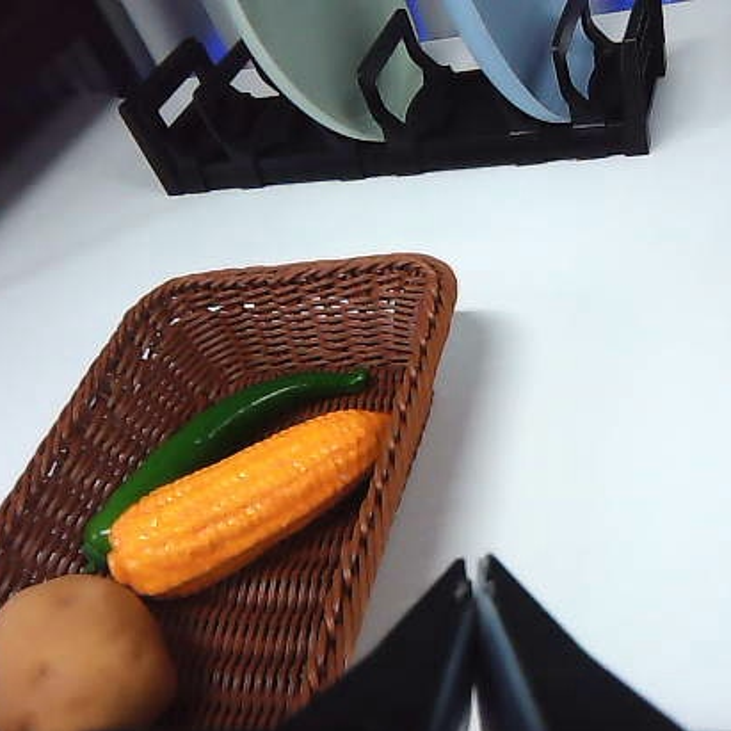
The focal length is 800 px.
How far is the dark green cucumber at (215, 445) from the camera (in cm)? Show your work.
True span ≈ 14.1 cm
Opposite edges: (83, 537), (322, 372)
Apparent span = √((322 - 83)² + (537 - 372)²) = 290 px
Distance = focal length × true span / apparent span = 800 × 14.1 / 290 = 38.9 cm
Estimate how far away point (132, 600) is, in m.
0.34
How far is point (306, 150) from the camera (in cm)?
63.7
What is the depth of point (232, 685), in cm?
34.1
